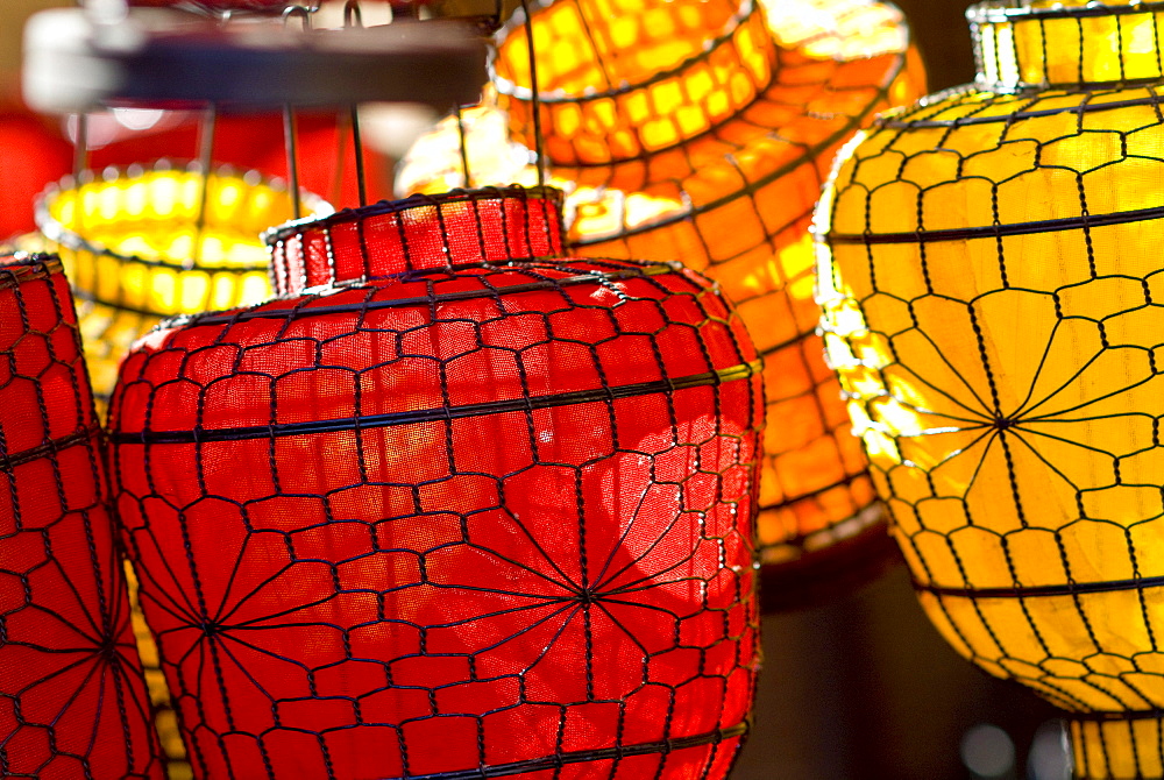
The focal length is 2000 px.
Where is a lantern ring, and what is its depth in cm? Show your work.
Pixel: (445, 411)
Edge pixels: (119, 444), (757, 374)
Apparent size = √((757 − 119)² + (444 − 374)²) = 642 px
Actual size ≈ 20.3 cm
Depth = focal length × actual size ÷ apparent size = 2000 × 20.3 ÷ 642 = 63.2 cm
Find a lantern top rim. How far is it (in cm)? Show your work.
Pixel: (411, 205)
Edge pixels: (262, 233), (565, 193)
Apparent size = √((565 − 262)² + (233 − 193)²) = 306 px
Actual size ≈ 10.5 cm
Depth = focal length × actual size ÷ apparent size = 2000 × 10.5 ÷ 306 = 68.6 cm
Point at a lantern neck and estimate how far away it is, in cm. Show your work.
Pixel: (417, 236)
Edge pixels: (272, 257), (561, 213)
Apparent size = √((561 − 272)² + (257 − 213)²) = 292 px
Actual size ≈ 10.1 cm
Depth = focal length × actual size ÷ apparent size = 2000 × 10.1 ÷ 292 = 69.2 cm
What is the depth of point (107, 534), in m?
0.693
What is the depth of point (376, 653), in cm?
64.3
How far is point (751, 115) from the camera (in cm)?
88.3
